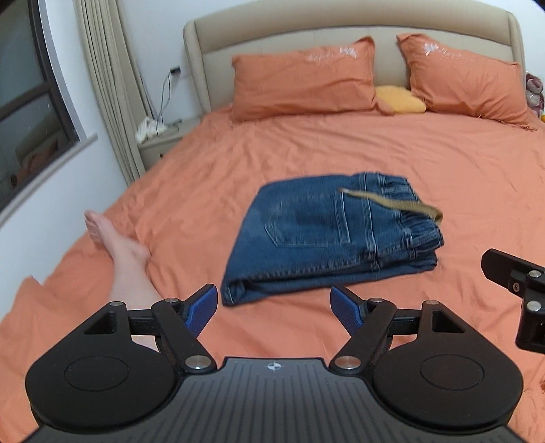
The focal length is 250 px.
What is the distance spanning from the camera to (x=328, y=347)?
11.04 inches

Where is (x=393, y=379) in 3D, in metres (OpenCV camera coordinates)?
(0.030, 0.038, 0.049)

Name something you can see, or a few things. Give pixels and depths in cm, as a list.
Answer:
- orange bed sheet (442, 190): 47.0 cm
- yellow cushion (401, 98): 86.0 cm
- khaki drawstring (394, 201): 39.0 cm
- beige headboard (340, 31): 94.2 cm
- nightstand (159, 143): 133.1 cm

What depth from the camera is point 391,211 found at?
37.9 cm

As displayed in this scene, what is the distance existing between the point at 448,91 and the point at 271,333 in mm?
1113

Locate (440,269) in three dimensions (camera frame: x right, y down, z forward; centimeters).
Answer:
(26.0, 6.8, 33.1)

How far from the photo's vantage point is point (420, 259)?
0.336m

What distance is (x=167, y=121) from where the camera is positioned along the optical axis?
5.171 feet

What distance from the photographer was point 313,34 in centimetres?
98.7

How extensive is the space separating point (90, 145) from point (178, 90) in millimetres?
681

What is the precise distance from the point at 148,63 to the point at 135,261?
160.1 centimetres

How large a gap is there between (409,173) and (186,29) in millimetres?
1408

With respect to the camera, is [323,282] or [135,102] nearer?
[323,282]

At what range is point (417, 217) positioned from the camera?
0.352m

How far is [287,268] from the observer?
0.342 metres

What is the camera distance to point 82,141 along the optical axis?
3.698 feet

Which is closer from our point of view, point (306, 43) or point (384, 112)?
point (384, 112)
